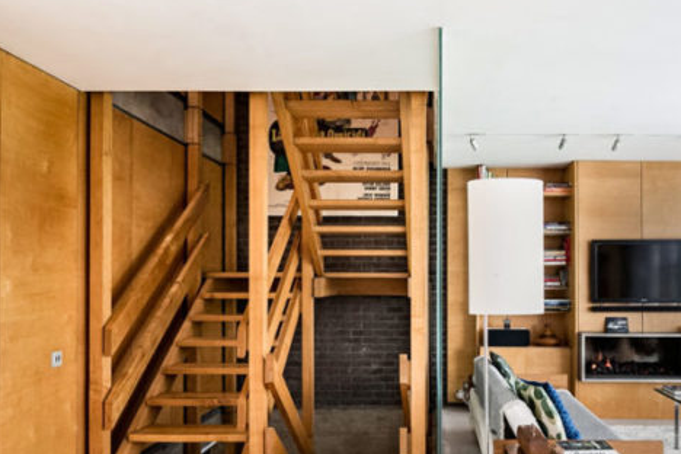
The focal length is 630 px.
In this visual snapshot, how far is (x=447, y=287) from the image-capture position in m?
7.34

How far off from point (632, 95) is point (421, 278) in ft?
6.62

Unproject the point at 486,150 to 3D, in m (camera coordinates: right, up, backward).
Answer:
(1.50, 0.77, -6.40)

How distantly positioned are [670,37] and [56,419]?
4254 millimetres

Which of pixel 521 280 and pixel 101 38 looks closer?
pixel 521 280

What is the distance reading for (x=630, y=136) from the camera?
560 centimetres

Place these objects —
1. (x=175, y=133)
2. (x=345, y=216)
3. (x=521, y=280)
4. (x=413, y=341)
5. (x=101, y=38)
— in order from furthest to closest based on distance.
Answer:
(x=345, y=216), (x=175, y=133), (x=413, y=341), (x=101, y=38), (x=521, y=280)

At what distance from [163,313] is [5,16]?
2.48 metres

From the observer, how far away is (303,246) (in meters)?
5.74

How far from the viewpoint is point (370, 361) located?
6.98m

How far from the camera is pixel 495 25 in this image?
3.28m

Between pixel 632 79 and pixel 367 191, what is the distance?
325 cm

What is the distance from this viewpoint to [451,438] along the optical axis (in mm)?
5746

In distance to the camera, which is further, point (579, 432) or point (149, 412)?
point (149, 412)

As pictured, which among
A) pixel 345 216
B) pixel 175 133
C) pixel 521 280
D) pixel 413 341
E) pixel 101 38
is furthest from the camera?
pixel 345 216

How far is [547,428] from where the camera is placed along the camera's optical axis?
138 inches

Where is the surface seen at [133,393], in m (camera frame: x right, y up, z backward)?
(-1.60, -1.31, -5.12)

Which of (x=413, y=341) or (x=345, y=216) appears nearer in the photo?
(x=413, y=341)

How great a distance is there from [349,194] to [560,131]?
2.31 metres

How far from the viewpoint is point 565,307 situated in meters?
6.95

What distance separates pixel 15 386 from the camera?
3.75m

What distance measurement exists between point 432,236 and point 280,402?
306 cm

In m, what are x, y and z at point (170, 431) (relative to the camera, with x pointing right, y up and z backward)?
(-1.16, -1.43, -4.50)
